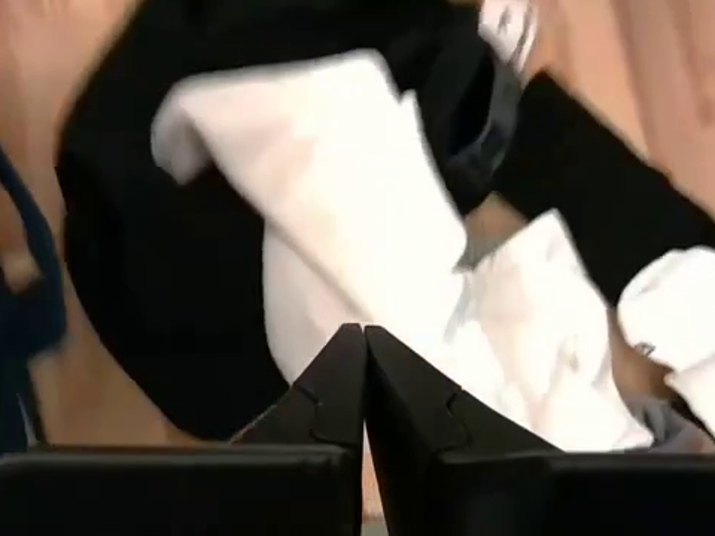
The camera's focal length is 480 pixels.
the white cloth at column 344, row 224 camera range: 211 mm.
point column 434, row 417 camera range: 66 mm.
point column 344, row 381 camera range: 76 mm.
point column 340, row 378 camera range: 78 mm.
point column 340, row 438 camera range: 60 mm.
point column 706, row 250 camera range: 294 mm.
